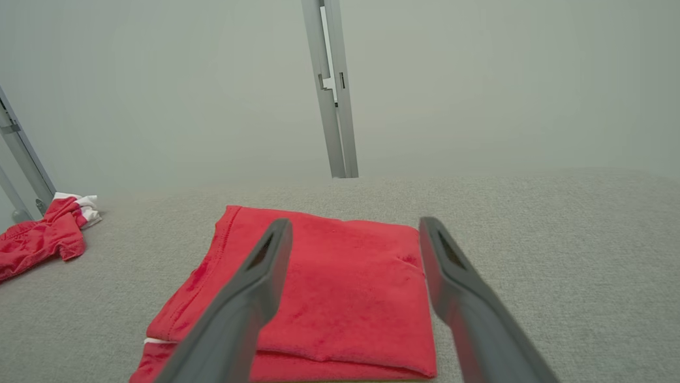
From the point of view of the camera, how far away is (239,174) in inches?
36.94

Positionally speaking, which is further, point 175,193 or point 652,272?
point 175,193

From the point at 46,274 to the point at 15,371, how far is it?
0.492 feet

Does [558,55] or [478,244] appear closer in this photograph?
[478,244]

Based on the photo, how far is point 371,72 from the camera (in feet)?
2.44

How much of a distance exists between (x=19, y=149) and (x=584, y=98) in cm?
162.4

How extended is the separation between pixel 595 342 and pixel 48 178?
1483 mm

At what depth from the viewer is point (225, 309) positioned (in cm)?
7.3

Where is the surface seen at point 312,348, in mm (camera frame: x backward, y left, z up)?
(-228, 19, -113)

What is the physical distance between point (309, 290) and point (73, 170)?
3.898 feet

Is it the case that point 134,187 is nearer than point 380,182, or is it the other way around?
point 380,182

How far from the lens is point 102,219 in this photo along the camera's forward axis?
512 millimetres

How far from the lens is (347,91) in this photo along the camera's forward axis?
2.537ft

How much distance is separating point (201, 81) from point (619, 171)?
0.89 meters

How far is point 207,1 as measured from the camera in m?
0.75

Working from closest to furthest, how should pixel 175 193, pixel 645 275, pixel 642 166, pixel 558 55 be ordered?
pixel 645 275
pixel 175 193
pixel 558 55
pixel 642 166

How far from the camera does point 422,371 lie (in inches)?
8.02

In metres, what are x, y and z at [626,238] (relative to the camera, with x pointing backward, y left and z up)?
(-0.306, -0.284, -0.047)

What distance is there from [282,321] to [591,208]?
1.184 feet

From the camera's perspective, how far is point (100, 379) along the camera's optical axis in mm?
247

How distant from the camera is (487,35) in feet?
2.19

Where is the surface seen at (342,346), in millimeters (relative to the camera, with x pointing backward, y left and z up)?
(-224, -2, -109)

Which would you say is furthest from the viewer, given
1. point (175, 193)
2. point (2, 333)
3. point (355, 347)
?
point (175, 193)
